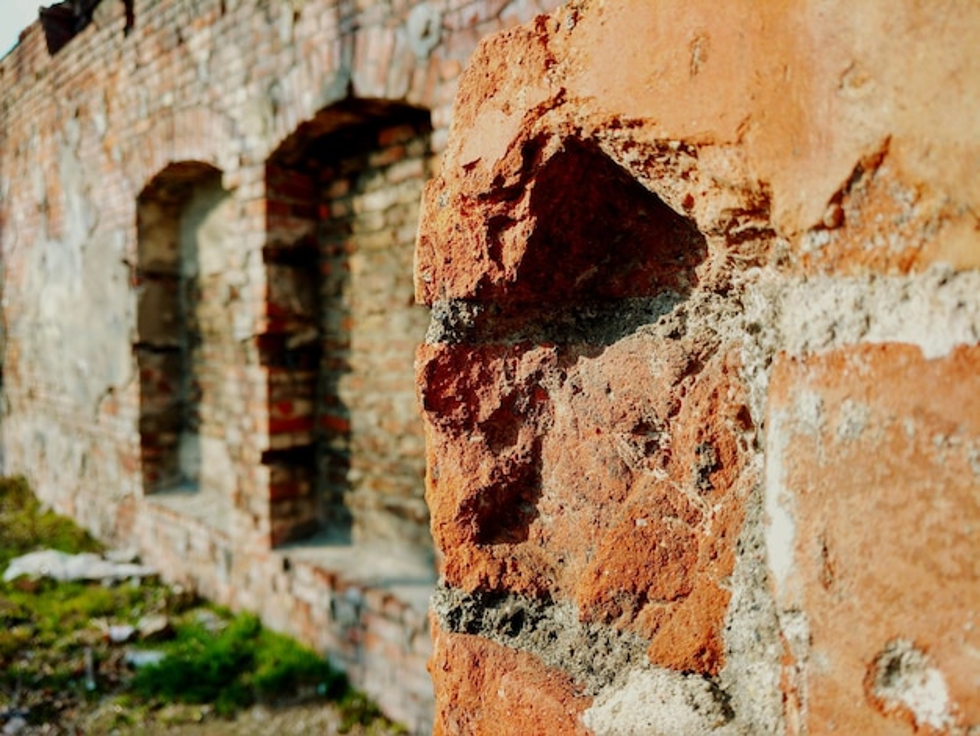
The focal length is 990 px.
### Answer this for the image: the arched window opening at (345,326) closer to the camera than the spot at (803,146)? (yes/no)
no

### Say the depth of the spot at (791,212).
79.4 centimetres

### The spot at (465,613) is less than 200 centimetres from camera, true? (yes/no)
yes

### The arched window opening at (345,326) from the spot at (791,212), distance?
312.1 centimetres

